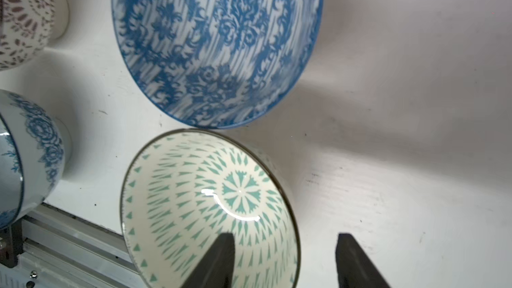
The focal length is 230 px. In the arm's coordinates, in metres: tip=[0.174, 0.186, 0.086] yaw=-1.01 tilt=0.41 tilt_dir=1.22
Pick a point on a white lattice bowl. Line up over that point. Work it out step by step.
White lattice bowl: pixel (23, 2)
Spot straight below the gripper: (291, 217)
Error right in the picture ≈ -0.186 m
Error up in the picture ≈ 0.110 m
Picture right, in the arm's axes = (cos(yaw), sin(yaw)) = (cos(-1.01), sin(-1.01)) = (0.532, -0.847)
Picture up, in the arm's axes = (-sin(yaw), cos(yaw)) = (0.847, 0.532)
Move = error right × picture right + error up × picture up = -0.186 × (0.532, -0.847) + 0.110 × (0.847, 0.532) = (-0.006, 0.216) m
Goal = tip + move = (0.174, 0.186) + (-0.006, 0.216) = (0.168, 0.402) m
Length of the move = √((-0.006)² + 0.216²) = 0.216 m
Lined up before the move (within 0.02 m)? 0.216 ≥ 0.02, so no
